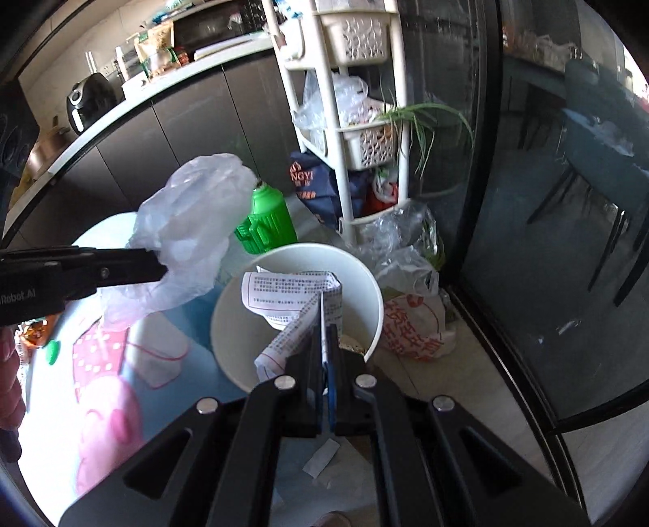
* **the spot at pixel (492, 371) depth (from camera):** 0.565m.
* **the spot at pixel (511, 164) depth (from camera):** 0.380m.
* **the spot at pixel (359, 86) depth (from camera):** 0.538m.
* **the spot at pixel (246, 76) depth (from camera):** 0.706m.
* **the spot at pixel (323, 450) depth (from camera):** 0.524m.
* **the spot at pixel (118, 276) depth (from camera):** 0.089m.
